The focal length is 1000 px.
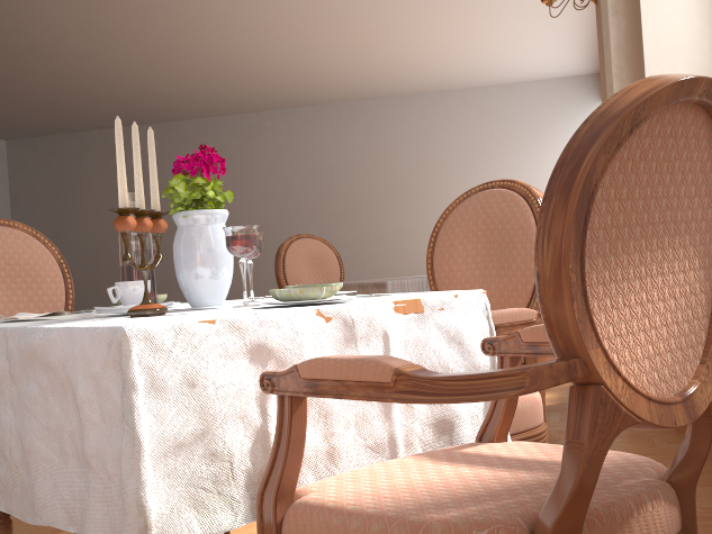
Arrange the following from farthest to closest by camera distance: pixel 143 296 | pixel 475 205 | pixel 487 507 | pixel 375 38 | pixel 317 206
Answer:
pixel 317 206 → pixel 375 38 → pixel 475 205 → pixel 143 296 → pixel 487 507

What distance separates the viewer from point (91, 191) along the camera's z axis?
20606 millimetres

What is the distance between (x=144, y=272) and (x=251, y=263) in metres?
0.33

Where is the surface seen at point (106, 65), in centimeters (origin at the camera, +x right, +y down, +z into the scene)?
(-370, -299, 1465)

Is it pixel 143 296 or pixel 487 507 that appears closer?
pixel 487 507

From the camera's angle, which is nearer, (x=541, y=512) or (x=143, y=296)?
(x=541, y=512)

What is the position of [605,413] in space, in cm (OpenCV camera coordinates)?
(27, 16, 111)

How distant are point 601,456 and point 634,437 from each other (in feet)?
9.74

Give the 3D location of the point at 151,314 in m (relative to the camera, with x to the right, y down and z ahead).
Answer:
(-0.33, 0.08, 1.59)

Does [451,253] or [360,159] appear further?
[360,159]

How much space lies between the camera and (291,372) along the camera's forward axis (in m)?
1.30

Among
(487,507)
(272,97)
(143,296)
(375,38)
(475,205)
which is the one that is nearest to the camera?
(487,507)

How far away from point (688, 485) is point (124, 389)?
754mm

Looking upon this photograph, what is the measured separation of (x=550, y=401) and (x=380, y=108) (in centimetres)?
1479

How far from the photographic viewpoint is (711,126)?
4.04 feet

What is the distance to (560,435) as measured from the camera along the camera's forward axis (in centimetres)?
408

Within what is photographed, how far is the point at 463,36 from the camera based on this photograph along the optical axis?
14641mm

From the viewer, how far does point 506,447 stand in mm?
1592

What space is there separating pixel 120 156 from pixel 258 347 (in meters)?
0.38

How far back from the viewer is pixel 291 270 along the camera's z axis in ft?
16.3

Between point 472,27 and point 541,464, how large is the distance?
1326 centimetres

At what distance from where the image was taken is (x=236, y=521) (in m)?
1.42

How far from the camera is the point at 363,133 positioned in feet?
63.7
